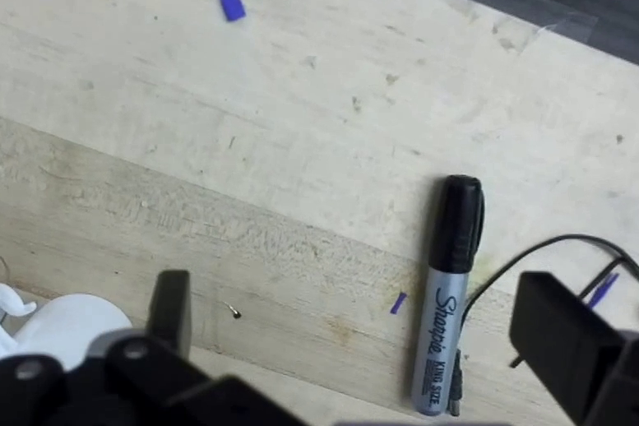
Estimate the camera's range to the mug cup seen at (68, 329). Roughly is fine. Don't use digits. Thirty centimetres.
Not the length, the width: how wide is the marker seen at (442, 303)? Roughly is fine. Don't use digits. Two centimetres.
length the marker seen at (442, 303) please
Roughly is fine. Don't use digits. Fourteen centimetres.
